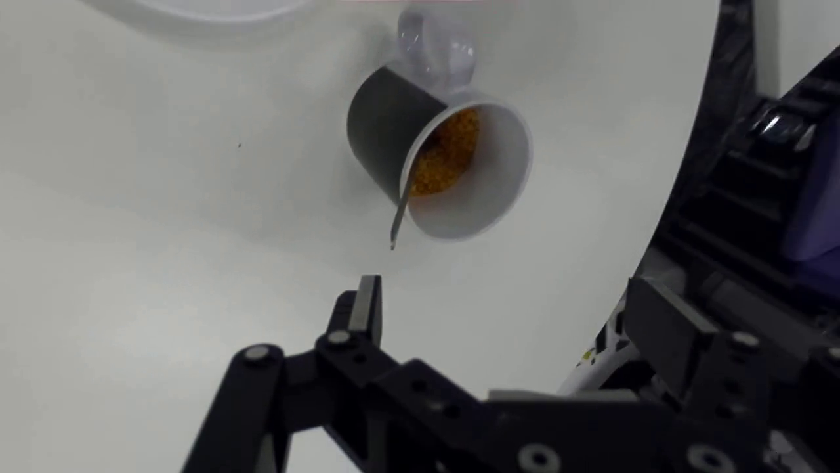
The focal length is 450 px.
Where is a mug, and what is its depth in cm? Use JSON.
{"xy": [418, 90], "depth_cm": 25.4}
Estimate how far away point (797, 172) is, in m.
1.487
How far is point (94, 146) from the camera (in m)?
0.258
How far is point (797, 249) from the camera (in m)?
1.409
